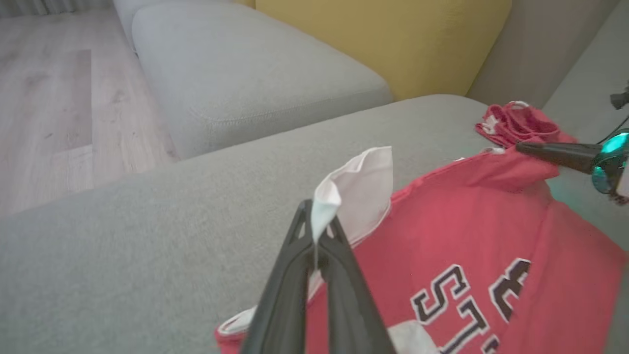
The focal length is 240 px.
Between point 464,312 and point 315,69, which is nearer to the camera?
point 464,312

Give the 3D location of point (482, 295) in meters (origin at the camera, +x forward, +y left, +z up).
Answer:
(0.207, -0.148, -0.095)

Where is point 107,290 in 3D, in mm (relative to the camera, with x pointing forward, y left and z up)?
(182, 163, -81)

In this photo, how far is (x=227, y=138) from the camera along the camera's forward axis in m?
0.463

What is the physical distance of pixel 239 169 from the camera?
299mm

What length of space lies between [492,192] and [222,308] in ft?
1.086

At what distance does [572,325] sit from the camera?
19.9 centimetres

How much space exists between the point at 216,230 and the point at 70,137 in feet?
3.552

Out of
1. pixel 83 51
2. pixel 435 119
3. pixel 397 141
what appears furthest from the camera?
pixel 83 51

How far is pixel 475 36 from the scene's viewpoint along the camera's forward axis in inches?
24.50

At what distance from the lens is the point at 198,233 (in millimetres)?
225

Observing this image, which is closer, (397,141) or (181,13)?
(397,141)

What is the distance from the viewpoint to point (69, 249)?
0.672 ft

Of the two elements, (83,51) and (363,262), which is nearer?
(363,262)

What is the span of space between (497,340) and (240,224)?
0.792 ft

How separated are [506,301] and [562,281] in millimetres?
78

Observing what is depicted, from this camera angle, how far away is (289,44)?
725mm

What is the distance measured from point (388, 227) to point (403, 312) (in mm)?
81

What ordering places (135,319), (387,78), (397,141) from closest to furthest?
(135,319)
(397,141)
(387,78)

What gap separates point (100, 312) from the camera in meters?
0.171

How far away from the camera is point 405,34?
64.1 cm

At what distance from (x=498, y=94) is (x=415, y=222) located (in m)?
0.805

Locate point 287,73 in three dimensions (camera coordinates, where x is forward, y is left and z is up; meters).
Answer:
(0.574, 0.066, 0.275)
